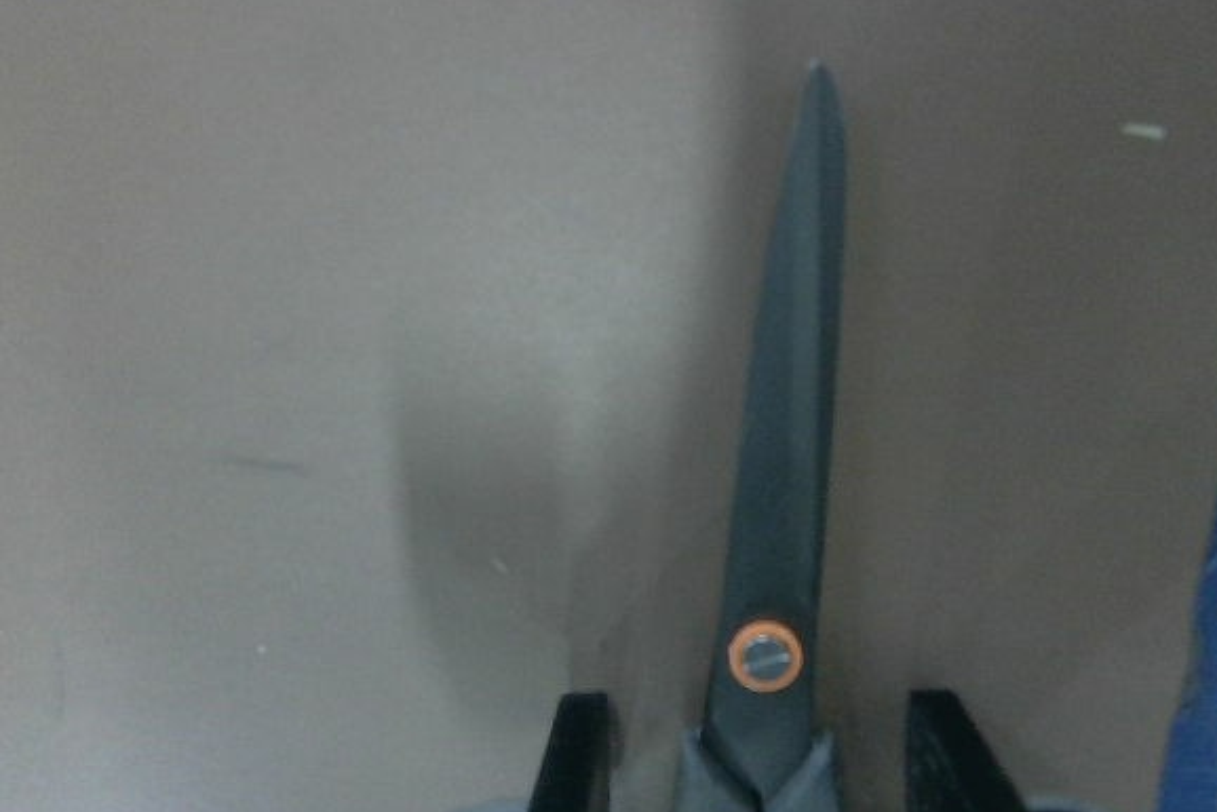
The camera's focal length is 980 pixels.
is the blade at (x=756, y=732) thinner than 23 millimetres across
Yes.

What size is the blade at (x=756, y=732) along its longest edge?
97 millimetres.

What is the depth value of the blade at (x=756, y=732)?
144 millimetres.

